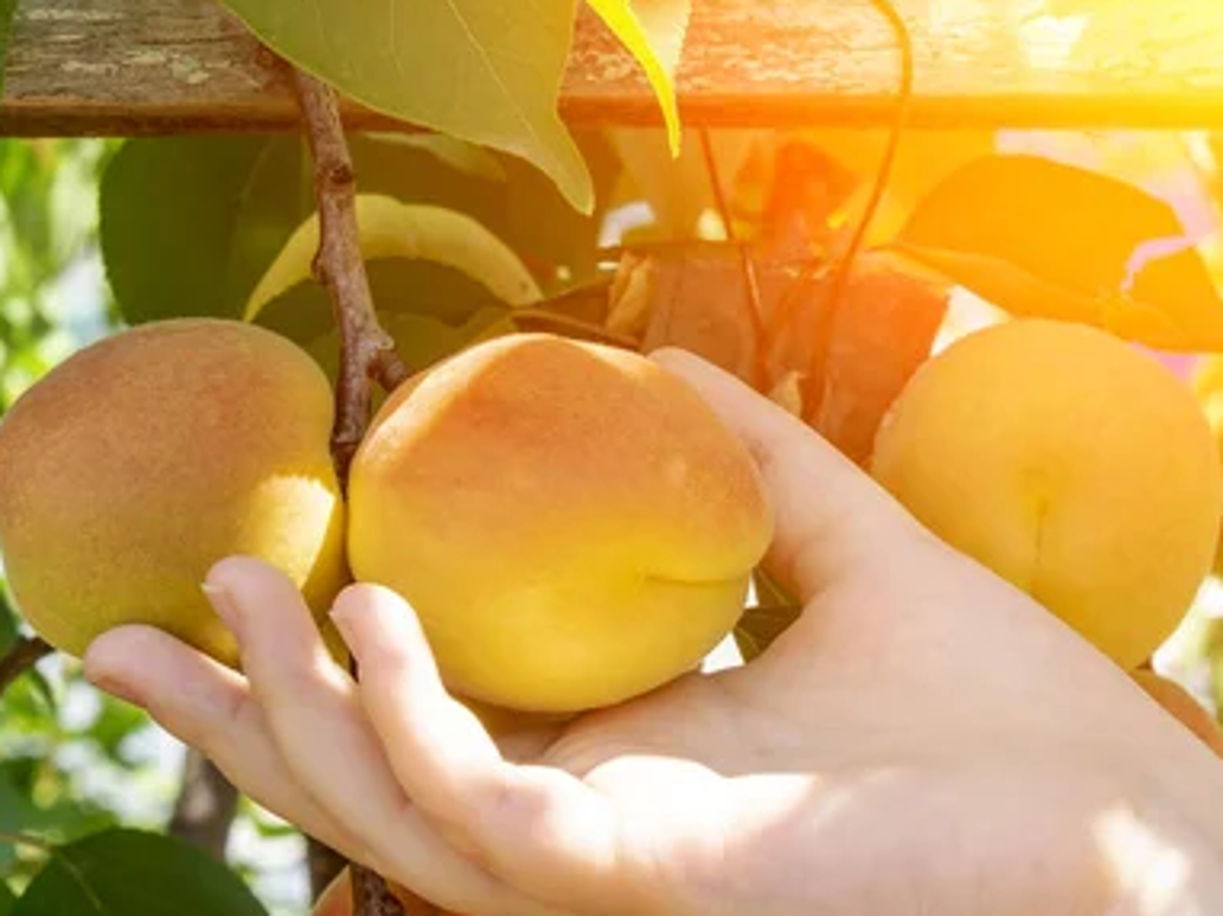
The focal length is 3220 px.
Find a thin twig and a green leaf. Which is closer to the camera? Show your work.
Thin twig: pixel (875, 193), depth: about 45.7 cm
Green leaf: pixel (1070, 251), depth: about 50.4 cm
Depths: 45.7 < 50.4
Closer: thin twig
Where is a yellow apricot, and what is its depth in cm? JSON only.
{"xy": [558, 520], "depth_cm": 38.9}
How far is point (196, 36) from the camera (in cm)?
45.0
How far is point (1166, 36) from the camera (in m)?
0.457
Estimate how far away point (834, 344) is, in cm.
48.0
